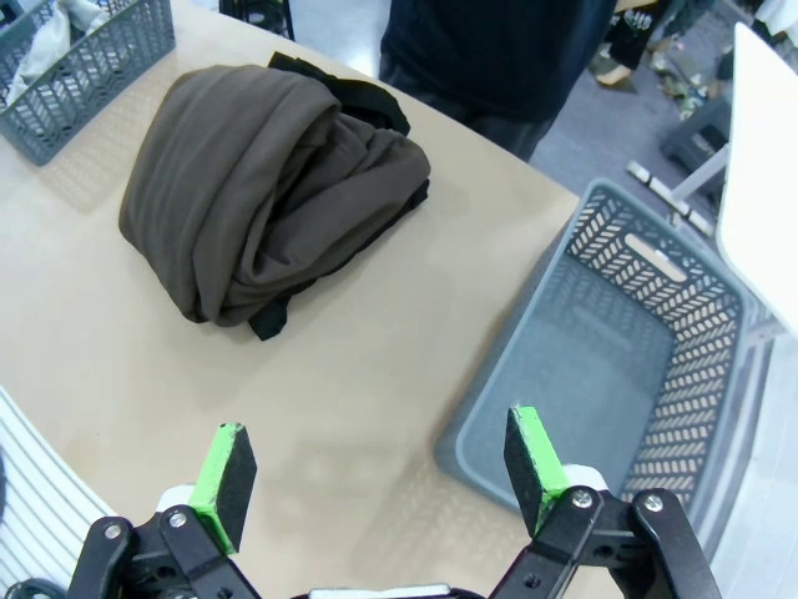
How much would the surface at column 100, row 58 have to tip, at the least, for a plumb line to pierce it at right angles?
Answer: 87°.
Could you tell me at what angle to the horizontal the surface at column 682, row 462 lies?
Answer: 89°.
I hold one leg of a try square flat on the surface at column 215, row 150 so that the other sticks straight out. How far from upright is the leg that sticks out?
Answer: 26°.
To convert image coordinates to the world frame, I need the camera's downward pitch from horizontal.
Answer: 68°.
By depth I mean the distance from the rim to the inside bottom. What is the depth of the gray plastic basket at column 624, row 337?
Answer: 5 inches.
